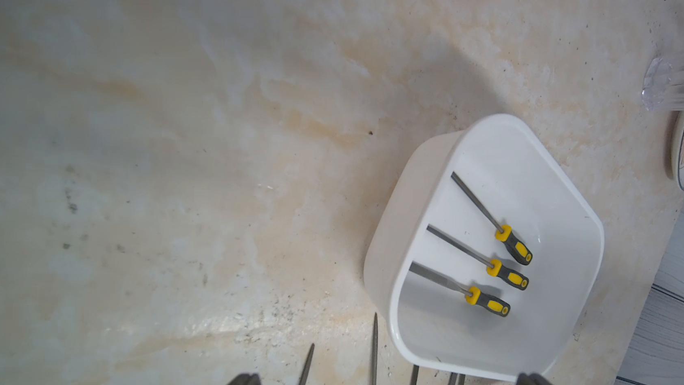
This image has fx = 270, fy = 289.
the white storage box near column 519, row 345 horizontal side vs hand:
Right
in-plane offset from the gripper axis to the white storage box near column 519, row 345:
Right 15.2 cm and down 15.6 cm
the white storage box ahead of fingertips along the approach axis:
14.6 cm
